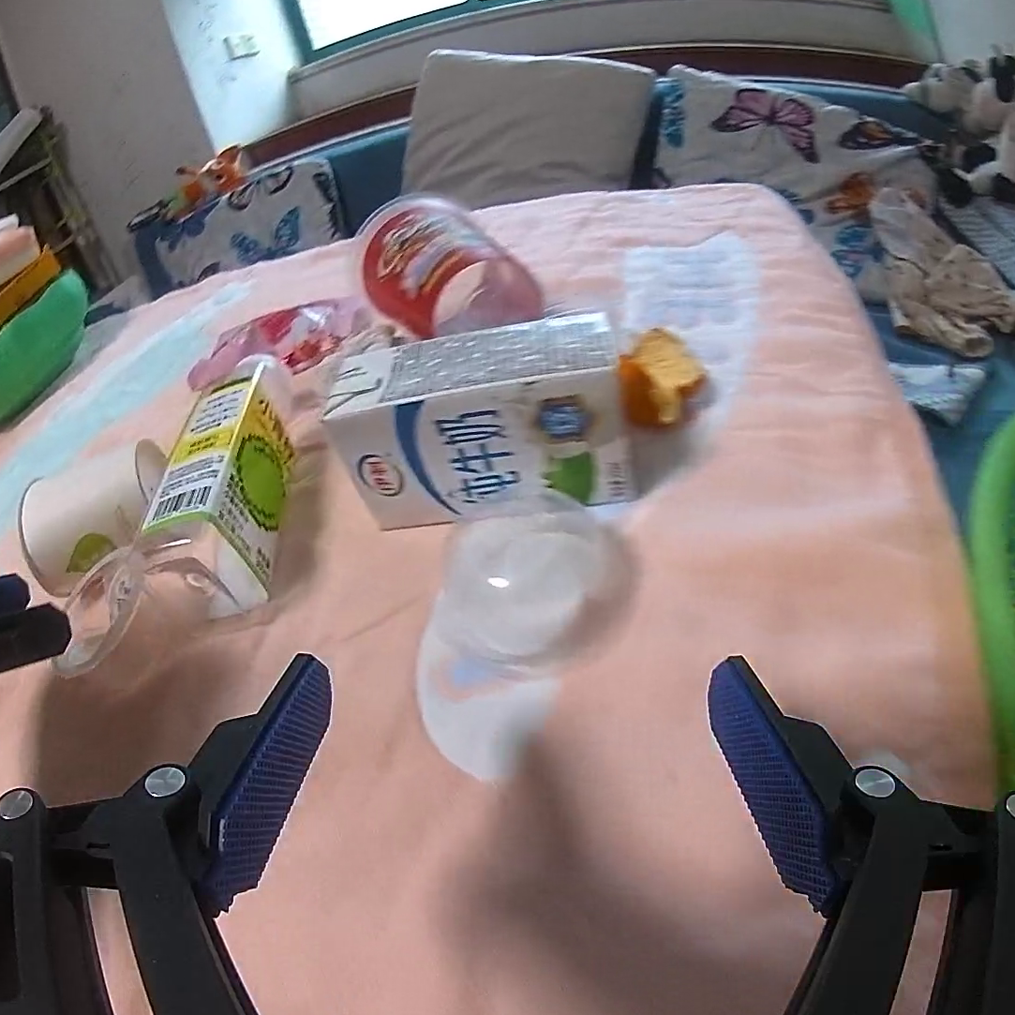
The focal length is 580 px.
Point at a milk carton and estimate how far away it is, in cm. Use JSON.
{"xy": [439, 427], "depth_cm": 19.9}
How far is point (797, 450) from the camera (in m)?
0.220
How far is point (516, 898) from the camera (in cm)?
13.0
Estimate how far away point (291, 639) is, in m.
0.208
